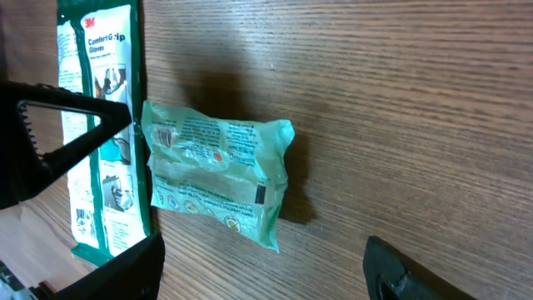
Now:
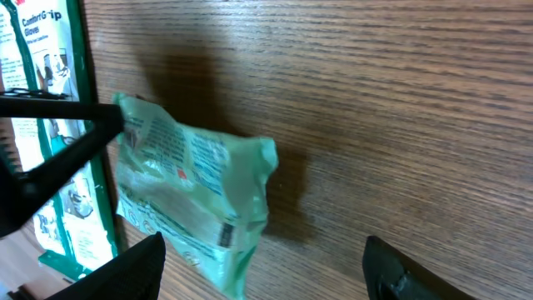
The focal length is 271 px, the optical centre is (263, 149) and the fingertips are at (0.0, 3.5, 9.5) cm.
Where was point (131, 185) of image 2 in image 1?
[169, 175]
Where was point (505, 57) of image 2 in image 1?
[483, 83]
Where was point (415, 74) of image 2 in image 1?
[419, 94]
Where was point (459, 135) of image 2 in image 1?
[451, 139]
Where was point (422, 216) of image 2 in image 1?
[425, 203]
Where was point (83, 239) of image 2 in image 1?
[119, 231]
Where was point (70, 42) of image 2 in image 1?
[129, 59]
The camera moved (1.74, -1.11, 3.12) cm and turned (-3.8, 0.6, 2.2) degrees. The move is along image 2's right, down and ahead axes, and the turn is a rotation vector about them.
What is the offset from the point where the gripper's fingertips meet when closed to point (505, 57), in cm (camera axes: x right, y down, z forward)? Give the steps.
Same point in image 1: (483, 83)
Lens distortion: small
Corrected for the turn = (483, 83) rotated by (3.8, -0.6, -2.2) degrees = (480, 56)
Disparity in x = 480 - 505 = -25 px
Pixels from centre = 480 - 263 = 217 px
Depth = (focal length * move right - pixels from centre * move ahead) / disparity = (271 * 1.74 - 217 * 3.12) / (-25) = (471.54 - 677.04) / (-25) = -205.5 / (-25) = 8.2 cm
Right of the camera = (x - centre x) * depth / focal length = (505 - 263) * 8.2 / 271 = 7.3 cm
Down from the camera = (y - centre y) * depth / focal length = (57 - 149) * 8.2 / 271 = -2.8 cm
From the fingertips = (right, down, depth) - fingertips = (7.3, -2.8, 8.2) - (0.0, 3.5, 9.5) = (7.3, -6.3, -1.3) cm
Between the fingers? no
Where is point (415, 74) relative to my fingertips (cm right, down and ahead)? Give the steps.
Same point in image 1: (419, 94)
Lens distortion: small
Corrected for the turn = (419, 94) rotated by (3.8, -0.6, -2.2) degrees = (415, 69)
Disparity in y = 69 - 74 = -5 px, too small to triangulate
Estimated depth ≈ 9.6 cm
Right of the camera = (x - centre x) * depth / focal length = (415 - 263) * 9.6 / 271 = 5.4 cm
Down from the camera = (y - centre y) * depth / focal length = (74 - 149) * 9.6 / 271 = -2.7 cm
From the fingertips = (right, down, depth) - fingertips = (5.4, -2.7, 9.6) - (0.0, 3.5, 9.5) = (5.4, -6.2, 0.1) cm
Between the fingers? no
